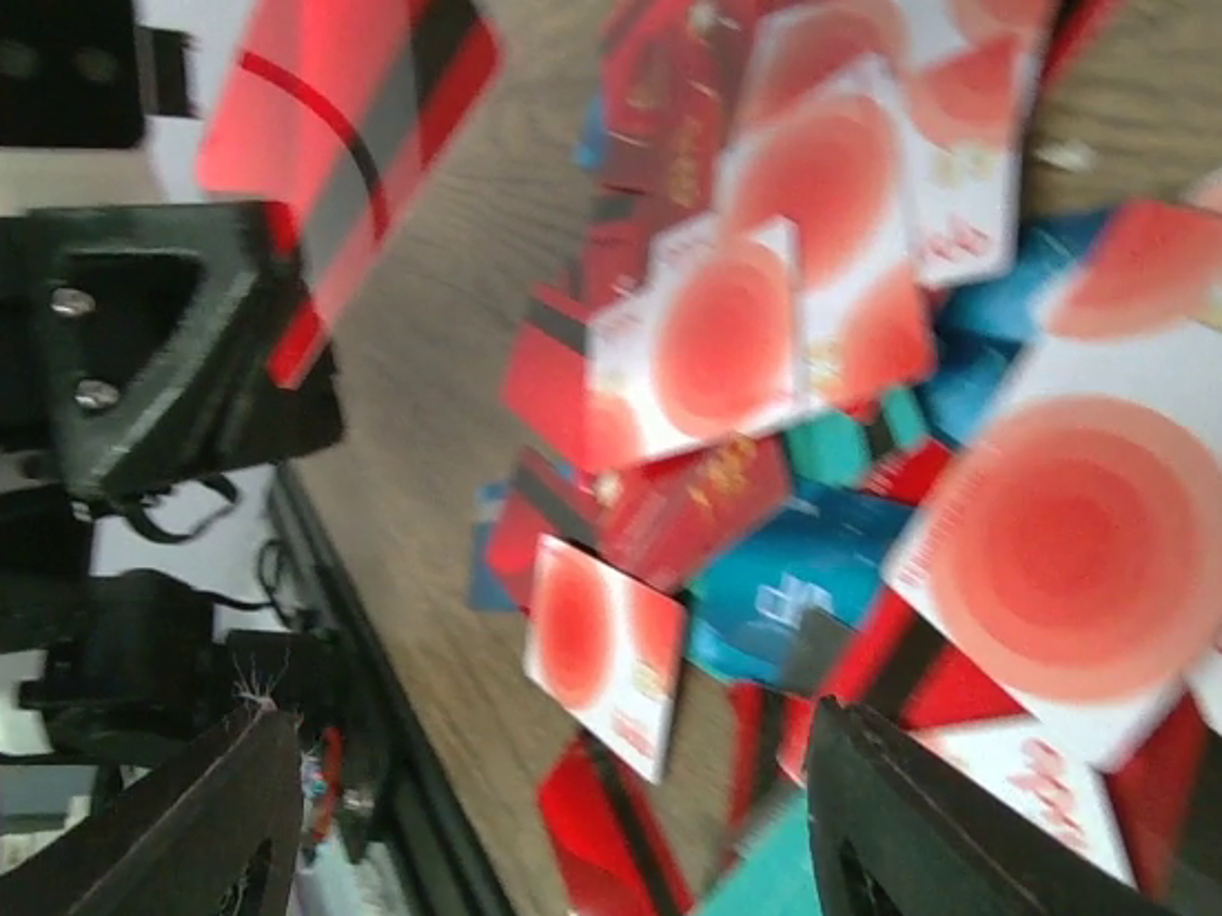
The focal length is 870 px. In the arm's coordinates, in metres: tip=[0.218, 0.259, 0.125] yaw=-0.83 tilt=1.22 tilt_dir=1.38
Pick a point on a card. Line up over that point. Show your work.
Card: at (604, 633)
Going straight down, the gripper lands at: (1078, 781)
Offset right in the picture ≈ -0.142 m
Offset up in the picture ≈ 0.049 m
Picture right, in the arm's axes = (cos(yaw), sin(yaw)) = (cos(-0.83), sin(-0.83)) = (0.675, -0.738)
Picture up, in the arm's axes = (-sin(yaw), cos(yaw)) = (0.738, 0.675)
Move = offset right × picture right + offset up × picture up = -0.142 × (0.675, -0.738) + 0.049 × (0.738, 0.675) = (-0.060, 0.138) m
Goal = tip + move = (0.218, 0.259) + (-0.060, 0.138) = (0.158, 0.397) m
Distance to move = √((-0.060)² + 0.138²) = 0.150 m
Lined up before the move (within 0.02 m)? 0.150 ≥ 0.02, so no
